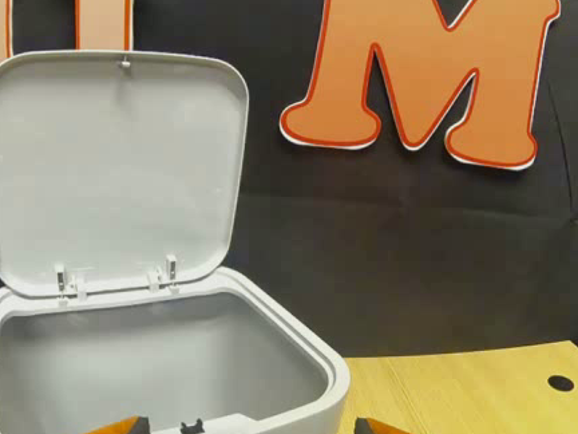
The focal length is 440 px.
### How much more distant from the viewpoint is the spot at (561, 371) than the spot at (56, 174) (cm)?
34.8

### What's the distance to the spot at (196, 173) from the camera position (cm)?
33.5

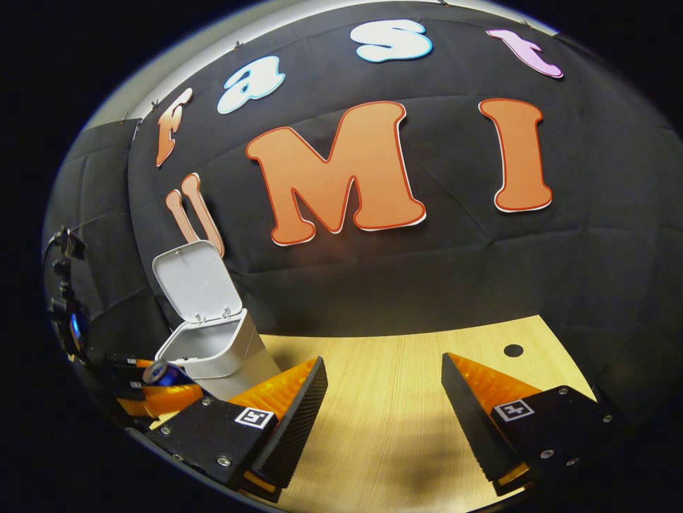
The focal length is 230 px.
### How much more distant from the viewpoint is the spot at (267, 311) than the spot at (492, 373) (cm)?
58.1

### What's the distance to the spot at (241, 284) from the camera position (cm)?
64.8

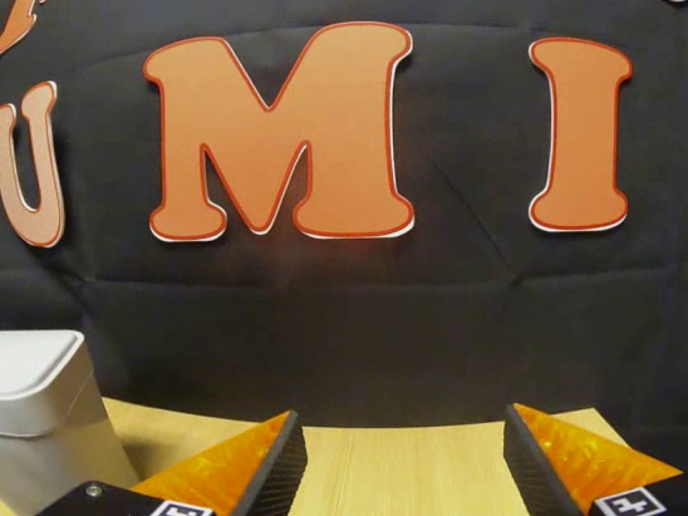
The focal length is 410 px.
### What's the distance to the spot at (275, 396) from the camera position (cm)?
61.1

